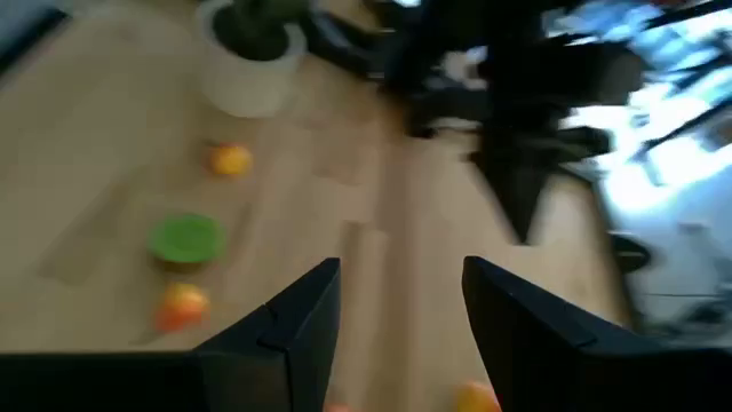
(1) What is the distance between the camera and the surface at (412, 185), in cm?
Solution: About 45.1 cm from the camera.
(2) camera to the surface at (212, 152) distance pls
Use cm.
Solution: I'd estimate 35.8 cm.
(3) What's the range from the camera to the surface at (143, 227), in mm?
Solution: About 301 mm from the camera.
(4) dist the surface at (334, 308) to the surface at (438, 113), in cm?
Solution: Just about 17.2 cm.
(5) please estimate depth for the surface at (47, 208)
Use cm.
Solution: Depth: 27.8 cm.
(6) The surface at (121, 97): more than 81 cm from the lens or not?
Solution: no
